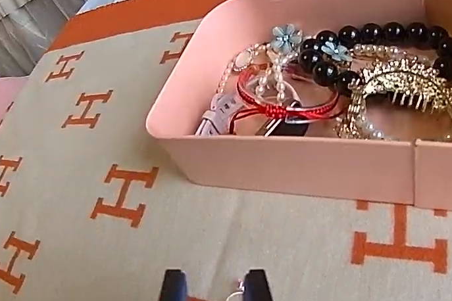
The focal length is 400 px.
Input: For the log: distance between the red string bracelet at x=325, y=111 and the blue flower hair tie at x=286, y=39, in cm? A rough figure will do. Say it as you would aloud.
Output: eight centimetres
